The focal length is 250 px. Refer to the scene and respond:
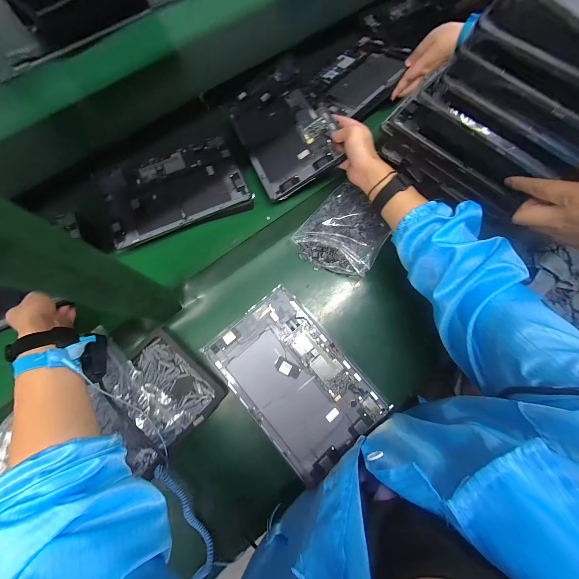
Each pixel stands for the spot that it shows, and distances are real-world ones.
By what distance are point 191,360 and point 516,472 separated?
1.251 feet

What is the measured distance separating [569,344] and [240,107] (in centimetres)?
61.9

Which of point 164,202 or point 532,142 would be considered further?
point 164,202

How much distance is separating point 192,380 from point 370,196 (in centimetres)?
41.2

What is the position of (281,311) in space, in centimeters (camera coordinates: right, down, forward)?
(-1.4, 3.6, 40.3)

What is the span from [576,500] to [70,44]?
110.5 centimetres

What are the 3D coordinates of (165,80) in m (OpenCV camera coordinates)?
(-0.363, -0.613, 0.721)

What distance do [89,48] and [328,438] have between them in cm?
102.9

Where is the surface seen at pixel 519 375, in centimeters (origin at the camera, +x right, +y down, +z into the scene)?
(21.6, 8.0, 23.1)

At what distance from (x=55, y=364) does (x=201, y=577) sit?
1.103 feet

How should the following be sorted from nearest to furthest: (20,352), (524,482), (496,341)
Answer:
1. (524,482)
2. (496,341)
3. (20,352)

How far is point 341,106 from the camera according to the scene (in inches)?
18.98

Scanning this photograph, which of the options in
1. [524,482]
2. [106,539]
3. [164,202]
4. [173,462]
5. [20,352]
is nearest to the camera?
[524,482]

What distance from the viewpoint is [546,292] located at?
419mm

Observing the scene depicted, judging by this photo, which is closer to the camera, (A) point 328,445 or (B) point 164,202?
(A) point 328,445

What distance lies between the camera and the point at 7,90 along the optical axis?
56.3cm

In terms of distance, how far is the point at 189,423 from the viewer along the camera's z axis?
37.1 cm

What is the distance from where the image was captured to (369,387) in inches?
15.19

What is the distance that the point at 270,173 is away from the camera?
469 millimetres

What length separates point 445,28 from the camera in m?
0.42

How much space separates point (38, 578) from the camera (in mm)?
185

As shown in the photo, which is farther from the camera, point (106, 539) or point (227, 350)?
point (227, 350)

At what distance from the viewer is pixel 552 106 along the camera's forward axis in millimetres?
244
